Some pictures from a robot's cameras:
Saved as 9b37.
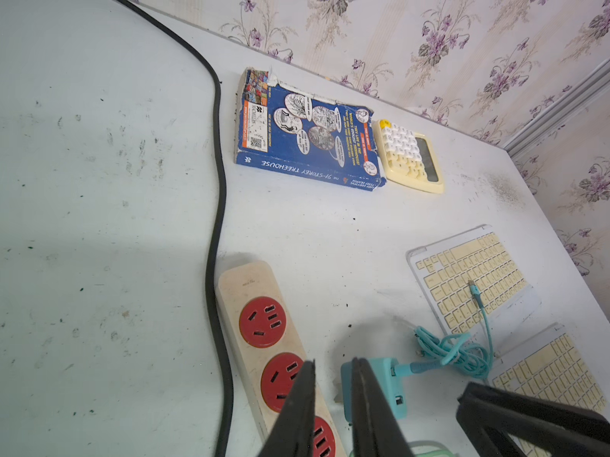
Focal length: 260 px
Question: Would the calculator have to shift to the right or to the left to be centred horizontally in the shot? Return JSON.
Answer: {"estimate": "left"}

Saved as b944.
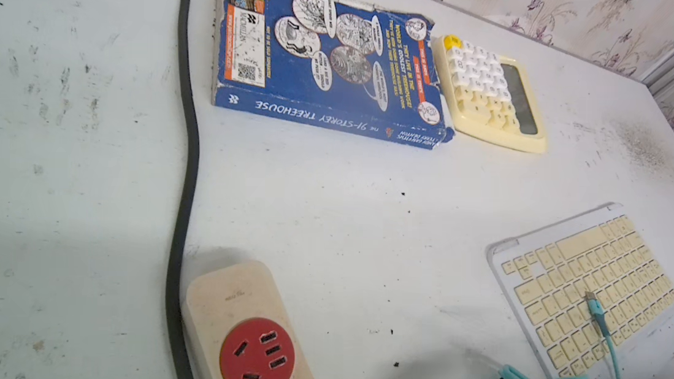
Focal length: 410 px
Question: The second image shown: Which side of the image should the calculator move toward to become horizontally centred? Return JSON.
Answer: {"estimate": "left"}

